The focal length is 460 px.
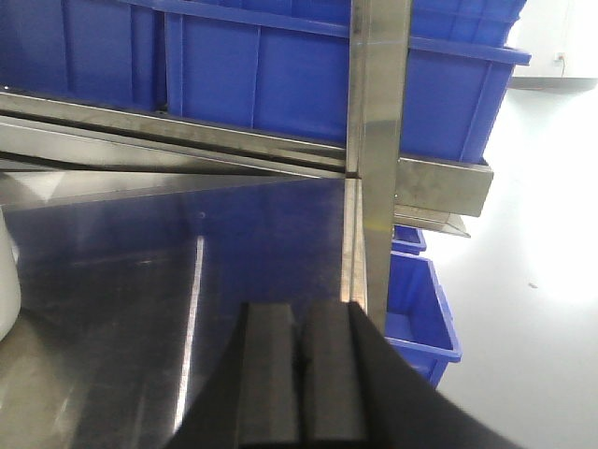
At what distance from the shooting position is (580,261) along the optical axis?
6.813 ft

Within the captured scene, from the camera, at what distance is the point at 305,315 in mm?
355

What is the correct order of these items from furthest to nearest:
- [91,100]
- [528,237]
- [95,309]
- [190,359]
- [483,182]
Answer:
[528,237]
[91,100]
[483,182]
[95,309]
[190,359]

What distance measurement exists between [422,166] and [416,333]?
82.0cm

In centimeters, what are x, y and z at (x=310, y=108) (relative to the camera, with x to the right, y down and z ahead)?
(1.6, -13.0, 59.4)

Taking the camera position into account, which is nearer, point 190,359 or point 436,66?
point 190,359

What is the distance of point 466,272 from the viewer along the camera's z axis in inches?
77.82

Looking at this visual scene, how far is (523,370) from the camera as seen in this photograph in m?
1.477

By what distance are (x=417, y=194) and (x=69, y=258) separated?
1.324 ft

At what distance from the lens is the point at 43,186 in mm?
579

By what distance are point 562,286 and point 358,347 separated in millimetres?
2108

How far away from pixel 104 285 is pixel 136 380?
11.7 cm

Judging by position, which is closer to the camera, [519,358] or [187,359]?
[187,359]

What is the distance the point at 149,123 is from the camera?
0.623m

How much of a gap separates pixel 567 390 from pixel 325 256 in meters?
1.376

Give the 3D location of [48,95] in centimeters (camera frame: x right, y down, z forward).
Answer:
(-36.0, -16.3, 67.1)

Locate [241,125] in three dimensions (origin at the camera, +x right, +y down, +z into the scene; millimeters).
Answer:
(-76, -111, 618)

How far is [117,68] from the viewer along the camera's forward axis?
25.76 inches

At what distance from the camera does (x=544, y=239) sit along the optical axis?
2.241 metres

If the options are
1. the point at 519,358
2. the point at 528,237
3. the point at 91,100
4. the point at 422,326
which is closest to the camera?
the point at 91,100

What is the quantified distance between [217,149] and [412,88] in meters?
0.263

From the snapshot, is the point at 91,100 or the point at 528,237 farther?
the point at 528,237

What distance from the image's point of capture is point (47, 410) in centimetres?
26.5
